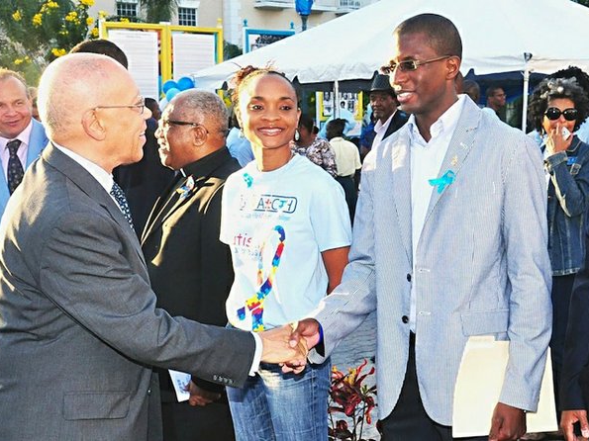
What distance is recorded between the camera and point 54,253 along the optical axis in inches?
103

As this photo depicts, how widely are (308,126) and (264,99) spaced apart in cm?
634

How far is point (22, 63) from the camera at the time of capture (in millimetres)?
22277

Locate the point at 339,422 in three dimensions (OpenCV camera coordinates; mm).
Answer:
(253, 1150, 4785)

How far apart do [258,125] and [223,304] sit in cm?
86

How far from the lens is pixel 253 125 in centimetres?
382

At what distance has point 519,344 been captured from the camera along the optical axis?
2.96 m

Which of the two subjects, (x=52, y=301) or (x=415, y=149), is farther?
(x=415, y=149)

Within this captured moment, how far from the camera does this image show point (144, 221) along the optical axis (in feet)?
16.9

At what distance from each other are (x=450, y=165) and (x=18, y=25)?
2182 centimetres

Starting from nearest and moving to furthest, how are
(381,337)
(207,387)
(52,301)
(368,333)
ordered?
1. (52,301)
2. (381,337)
3. (207,387)
4. (368,333)

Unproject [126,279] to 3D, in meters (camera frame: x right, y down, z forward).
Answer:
(-0.54, 0.19, 2.71)

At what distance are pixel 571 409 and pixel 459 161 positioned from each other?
43.0 inches

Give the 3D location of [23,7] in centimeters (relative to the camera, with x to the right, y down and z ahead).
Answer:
(-734, -577, 2279)

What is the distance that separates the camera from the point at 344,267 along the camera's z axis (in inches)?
141

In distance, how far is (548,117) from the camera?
523 centimetres

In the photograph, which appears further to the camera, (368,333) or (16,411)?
(368,333)

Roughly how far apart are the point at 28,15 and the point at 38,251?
21520 millimetres

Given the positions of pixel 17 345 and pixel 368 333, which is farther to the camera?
pixel 368 333

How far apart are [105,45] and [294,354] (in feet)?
9.78

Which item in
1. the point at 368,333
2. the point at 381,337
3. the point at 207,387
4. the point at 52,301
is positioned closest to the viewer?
the point at 52,301

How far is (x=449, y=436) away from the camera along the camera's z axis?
3.09m

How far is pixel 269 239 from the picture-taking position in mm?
3619
